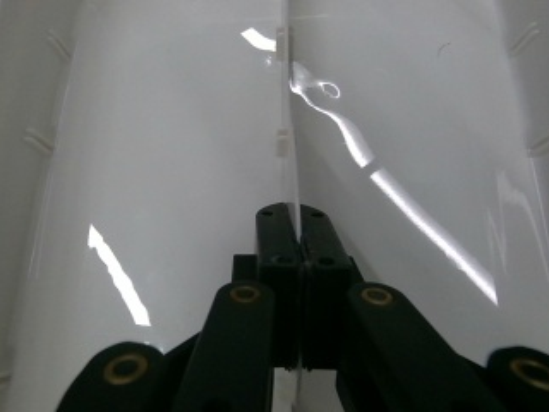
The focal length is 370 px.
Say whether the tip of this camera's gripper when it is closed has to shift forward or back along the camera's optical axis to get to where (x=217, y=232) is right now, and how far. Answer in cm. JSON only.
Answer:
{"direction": "forward", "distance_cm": 5.8}

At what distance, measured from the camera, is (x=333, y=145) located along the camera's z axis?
18.1 cm

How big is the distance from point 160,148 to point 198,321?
8.5 cm

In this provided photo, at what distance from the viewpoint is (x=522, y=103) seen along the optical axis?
0.599ft

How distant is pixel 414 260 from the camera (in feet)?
0.548

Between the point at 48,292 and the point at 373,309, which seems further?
the point at 48,292

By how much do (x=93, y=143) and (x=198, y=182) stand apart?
0.059 meters

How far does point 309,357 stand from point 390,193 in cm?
11.1

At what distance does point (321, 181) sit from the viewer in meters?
0.176

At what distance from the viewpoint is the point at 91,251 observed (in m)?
0.169

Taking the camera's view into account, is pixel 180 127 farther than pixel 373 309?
Yes

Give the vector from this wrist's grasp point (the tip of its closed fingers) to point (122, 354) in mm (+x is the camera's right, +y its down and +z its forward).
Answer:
(-26, 17, -55)

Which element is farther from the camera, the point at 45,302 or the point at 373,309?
the point at 45,302

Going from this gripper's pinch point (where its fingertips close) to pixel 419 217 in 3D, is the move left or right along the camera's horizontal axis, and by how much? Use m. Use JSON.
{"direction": "right", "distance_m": 0.063}

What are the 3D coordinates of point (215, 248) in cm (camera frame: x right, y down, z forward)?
(-2.7, 1.9, 16.9)

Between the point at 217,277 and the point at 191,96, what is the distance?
92 mm

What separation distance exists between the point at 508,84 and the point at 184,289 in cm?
18.2

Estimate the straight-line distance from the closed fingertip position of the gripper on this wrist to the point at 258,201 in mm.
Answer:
62

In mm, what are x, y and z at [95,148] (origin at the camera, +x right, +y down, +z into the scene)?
(-90, -29, 181)

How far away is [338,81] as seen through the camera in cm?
18.8

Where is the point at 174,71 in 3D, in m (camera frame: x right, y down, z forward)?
(-0.053, -0.071, 0.192)

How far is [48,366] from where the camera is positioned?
0.156 m

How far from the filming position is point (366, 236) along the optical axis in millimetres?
170

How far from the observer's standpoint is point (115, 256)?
16.9cm

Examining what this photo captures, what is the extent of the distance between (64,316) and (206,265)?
0.068 m
